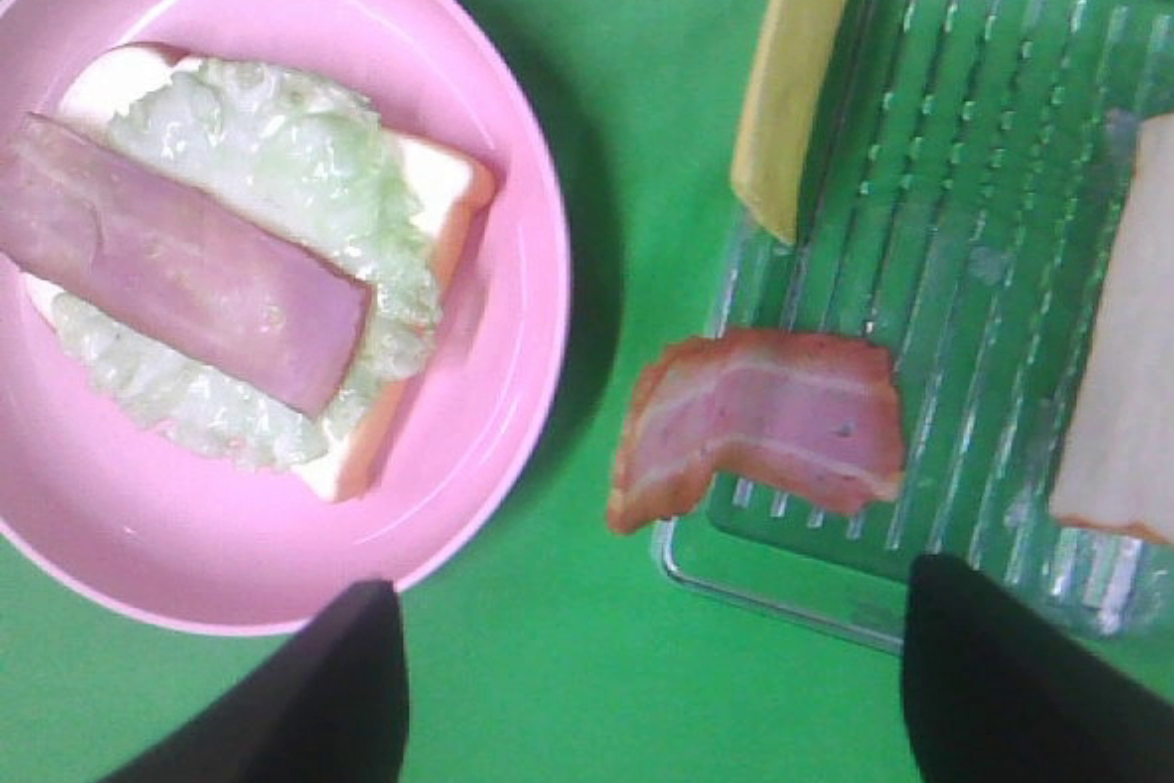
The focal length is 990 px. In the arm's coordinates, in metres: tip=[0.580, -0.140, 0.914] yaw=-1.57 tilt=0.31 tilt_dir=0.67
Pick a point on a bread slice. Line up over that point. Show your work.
Bread slice: pixel (1167, 446)
Where the gripper would land: (727, 436)
Error right in the picture ≈ 0.099 m
Error up in the picture ≈ 0.006 m
Picture right, in the arm's axes = (cos(yaw), sin(yaw)) = (cos(-1.57), sin(-1.57)) = (0.001, -1.000)
Picture up, in the arm's axes = (-sin(yaw), cos(yaw)) = (1.000, 0.001)
Move = error right · picture right + error up · picture up = 0.099 · (0.001, -1.000) + 0.006 · (1.000, 0.001) = (0.006, -0.099) m
New position = tip + move = (0.580, -0.140) + (0.006, -0.099) = (0.586, -0.239) m
Distance to move = √(0.006² + (-0.099)²) = 0.099 m
Already lined up (within 0.02 m)? 0.099 ≥ 0.02, so no
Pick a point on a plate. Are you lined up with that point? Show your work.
Plate: pixel (183, 541)
Where the gripper would land: (727, 436)
Error right in the picture ≈ -0.170 m
Error up in the picture ≈ -0.044 m
Picture right, in the arm's axes = (cos(yaw), sin(yaw)) = (cos(-1.57), sin(-1.57)) = (0.001, -1.000)
Picture up, in the arm's axes = (-sin(yaw), cos(yaw)) = (1.000, 0.001)
Move = error right · picture right + error up · picture up = -0.170 · (0.001, -1.000) + (-0.044) · (1.000, 0.001) = (-0.044, 0.170) m
New position = tip + move = (0.580, -0.140) + (-0.044, 0.170) = (0.536, 0.030) m
Distance to move = √((-0.044)² + 0.170²) = 0.176 m
Lined up (within 0.02 m)? 0.176 ≥ 0.02, so no
